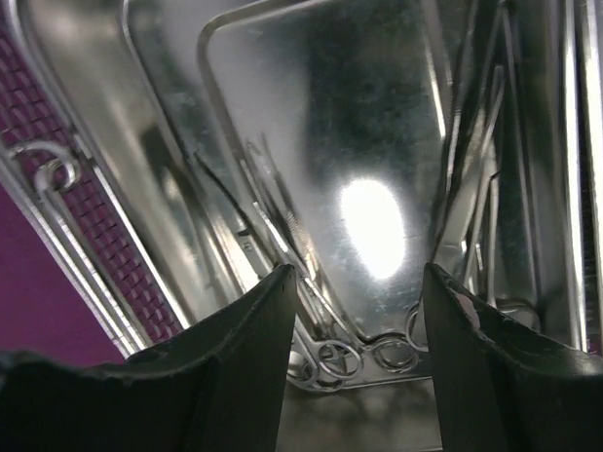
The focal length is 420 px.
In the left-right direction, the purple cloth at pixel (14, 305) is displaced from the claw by 0.20 metres left.
